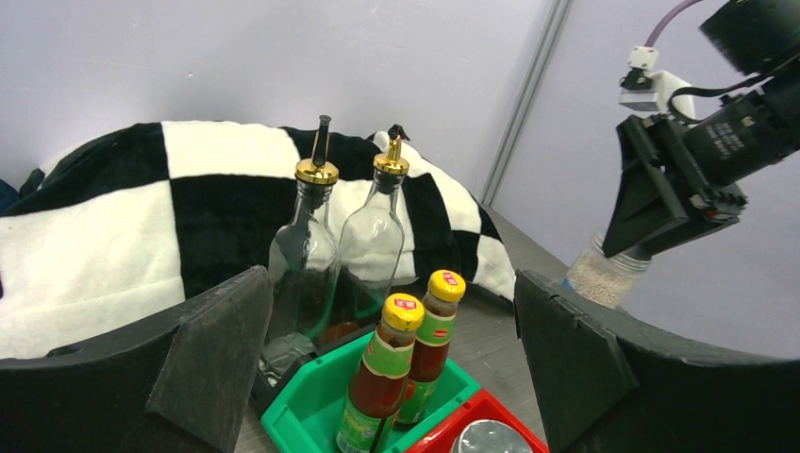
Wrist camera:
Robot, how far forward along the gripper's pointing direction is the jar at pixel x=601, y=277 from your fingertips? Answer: 13.6 cm
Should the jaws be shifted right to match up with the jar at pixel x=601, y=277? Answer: yes
